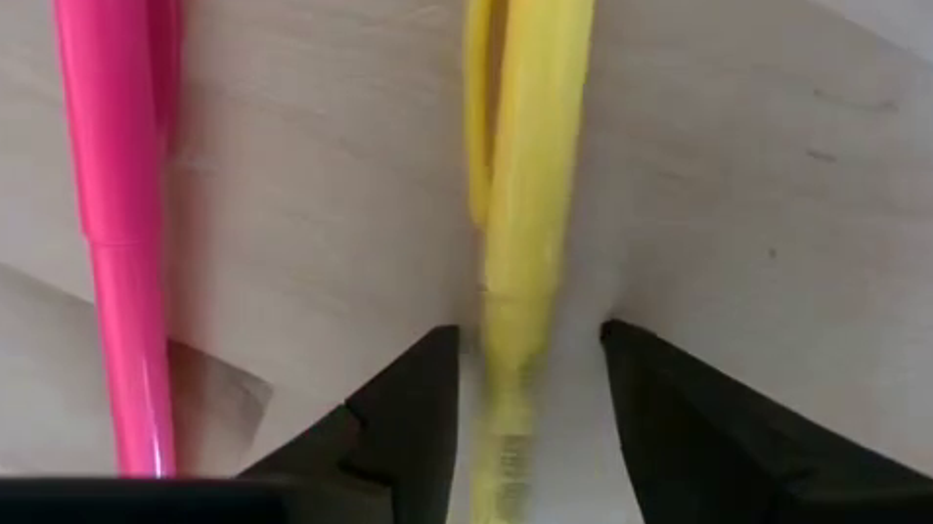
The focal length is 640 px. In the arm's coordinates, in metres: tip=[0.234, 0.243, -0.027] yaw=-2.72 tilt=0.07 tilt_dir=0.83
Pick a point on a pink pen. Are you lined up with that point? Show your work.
Pink pen: at (108, 159)
Where the gripper would land: (536, 347)
Error right in the image ≈ -0.066 m
Error up in the image ≈ 0.034 m
Image right, in the arm's axes = (cos(yaw), sin(yaw)) = (cos(-2.72), sin(-2.72)) = (-0.912, -0.409)
Image up, in the arm's axes = (-sin(yaw), cos(yaw)) = (0.409, -0.912)
Move = error right * image right + error up * image up = -0.066 * (-0.912, -0.409) + 0.034 * (0.409, -0.912) = (0.074, -0.004) m
Goal = tip + move = (0.234, 0.243) + (0.074, -0.004) = (0.308, 0.239) m
Distance to move = sqrt(0.074^2 + (-0.004)^2) = 0.074 m
Lined up (within 0.02 m)? 0.074 >= 0.02, so no
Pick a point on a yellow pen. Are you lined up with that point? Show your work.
Yellow pen: at (527, 178)
Where the gripper would land: (536, 347)
Error right in the image ≈ -0.003 m
Error up in the image ≈ 0.033 m
Image right, in the arm's axes = (cos(yaw), sin(yaw)) = (cos(-2.72), sin(-2.72)) = (-0.912, -0.409)
Image up, in the arm's axes = (-sin(yaw), cos(yaw)) = (0.409, -0.912)
Move = error right * image right + error up * image up = -0.003 * (-0.912, -0.409) + 0.033 * (0.409, -0.912) = (0.016, -0.029) m
Goal = tip + move = (0.234, 0.243) + (0.016, -0.029) = (0.250, 0.214) m
Distance to move = sqrt(0.016^2 + (-0.029)^2) = 0.033 m
Lined up (within 0.02 m)? 0.033 >= 0.02, so no
